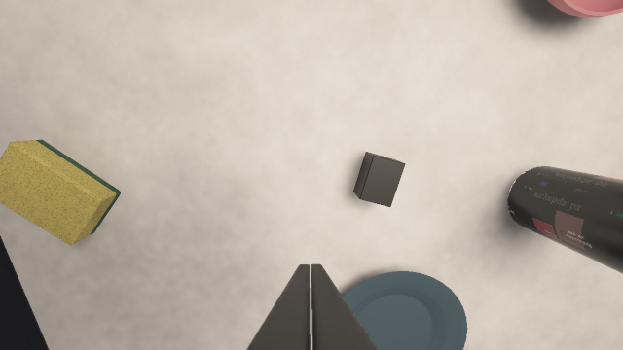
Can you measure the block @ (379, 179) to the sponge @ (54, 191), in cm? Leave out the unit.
28.3
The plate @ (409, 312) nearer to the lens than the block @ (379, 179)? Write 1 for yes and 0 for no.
0
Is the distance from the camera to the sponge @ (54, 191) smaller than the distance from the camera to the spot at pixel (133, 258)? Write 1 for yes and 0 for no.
1
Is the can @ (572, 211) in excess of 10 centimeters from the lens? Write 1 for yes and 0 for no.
1
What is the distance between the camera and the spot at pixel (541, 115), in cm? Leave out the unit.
26.9
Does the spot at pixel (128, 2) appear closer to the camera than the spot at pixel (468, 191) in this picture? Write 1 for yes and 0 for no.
1
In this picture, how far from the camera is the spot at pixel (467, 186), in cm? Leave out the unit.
28.0
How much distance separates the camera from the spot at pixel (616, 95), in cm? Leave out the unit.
26.8
